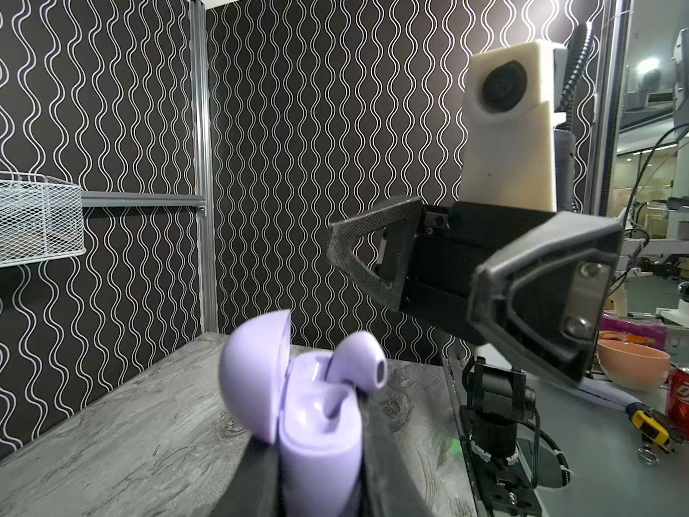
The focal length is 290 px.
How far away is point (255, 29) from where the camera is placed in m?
0.782

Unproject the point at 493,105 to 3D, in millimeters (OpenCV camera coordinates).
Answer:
(76, -74, 151)

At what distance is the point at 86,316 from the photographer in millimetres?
586

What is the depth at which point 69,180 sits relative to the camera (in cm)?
53.8

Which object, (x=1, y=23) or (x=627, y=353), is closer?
(x=1, y=23)

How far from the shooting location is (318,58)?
29.53 inches

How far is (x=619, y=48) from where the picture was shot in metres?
0.601

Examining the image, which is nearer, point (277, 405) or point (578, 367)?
point (277, 405)

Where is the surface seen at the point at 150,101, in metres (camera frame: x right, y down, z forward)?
(-0.507, -0.383, 0.697)

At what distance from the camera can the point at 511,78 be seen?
141 millimetres

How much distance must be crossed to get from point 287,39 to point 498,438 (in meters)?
0.956

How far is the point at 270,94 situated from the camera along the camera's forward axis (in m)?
0.803

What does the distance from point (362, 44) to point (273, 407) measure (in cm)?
85.0

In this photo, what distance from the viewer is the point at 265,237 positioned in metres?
0.884

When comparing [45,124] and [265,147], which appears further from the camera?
[265,147]

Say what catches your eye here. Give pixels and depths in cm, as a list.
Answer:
- purple charging case [317,443]: 6.8 cm
- lid [251,376]: 7.1 cm

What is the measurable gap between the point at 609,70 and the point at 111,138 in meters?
1.080

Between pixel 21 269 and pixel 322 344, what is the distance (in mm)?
694
